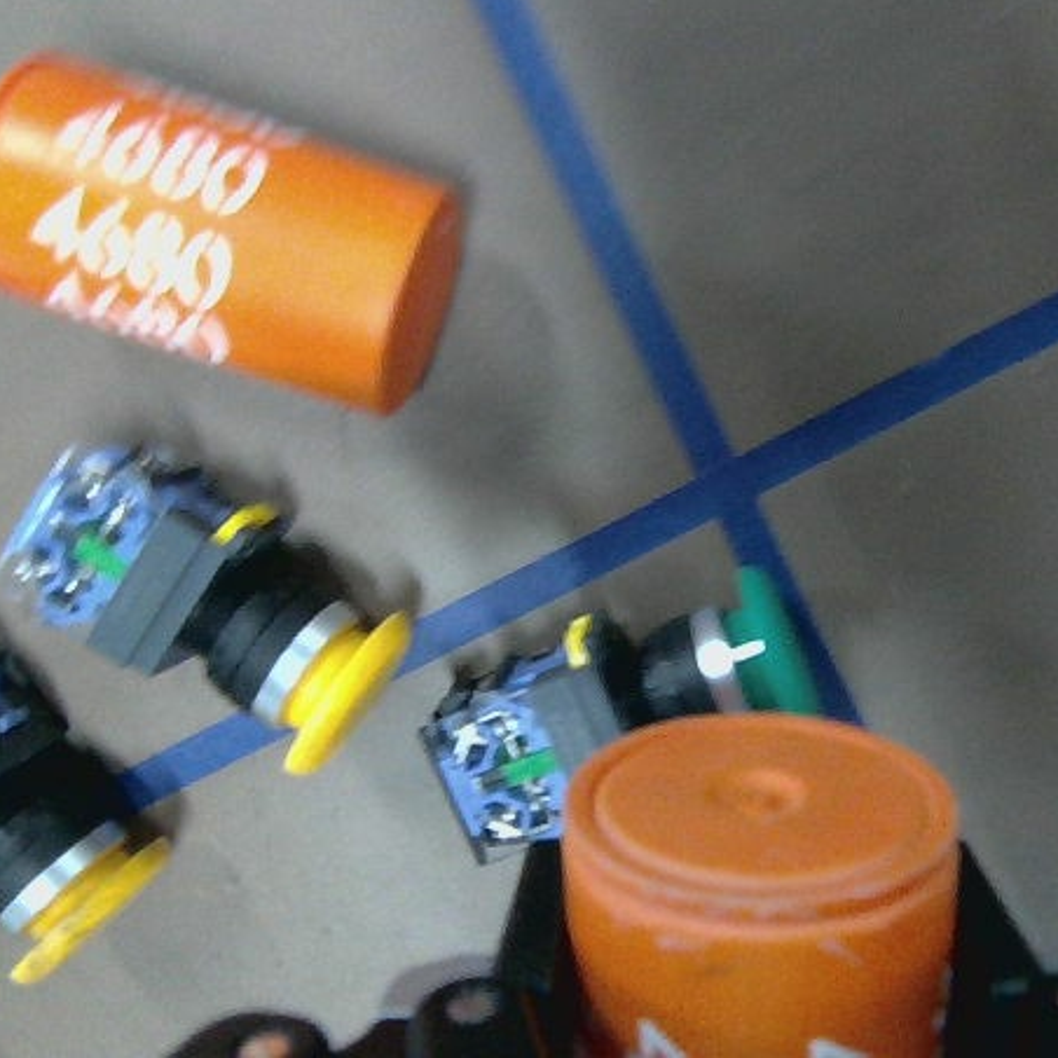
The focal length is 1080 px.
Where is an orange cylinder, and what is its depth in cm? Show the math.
Position in the image: (176, 221)
Edge pixels: (166, 350), (243, 111)
Size in pixels = sqrt((243 - 166)^2 + (350 - 111)^2) = 251 px
Actual size ≈ 4.7 cm
Distance from the camera = focal length * actual size / size in pixels = 1080 * 4.7 / 251 = 20.2 cm
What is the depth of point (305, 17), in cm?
22.8
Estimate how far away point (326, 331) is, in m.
0.193
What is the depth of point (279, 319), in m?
0.193
